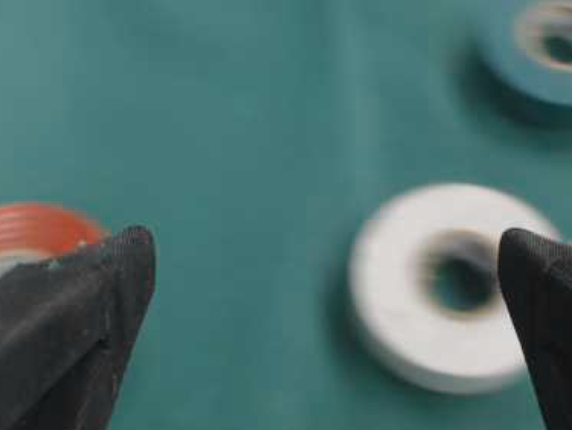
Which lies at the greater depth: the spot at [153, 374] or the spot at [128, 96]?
the spot at [128, 96]

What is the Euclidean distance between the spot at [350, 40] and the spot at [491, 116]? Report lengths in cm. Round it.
7 centimetres

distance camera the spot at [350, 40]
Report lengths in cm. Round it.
42 centimetres

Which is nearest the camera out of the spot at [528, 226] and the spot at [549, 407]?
the spot at [549, 407]

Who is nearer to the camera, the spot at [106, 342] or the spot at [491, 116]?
the spot at [106, 342]

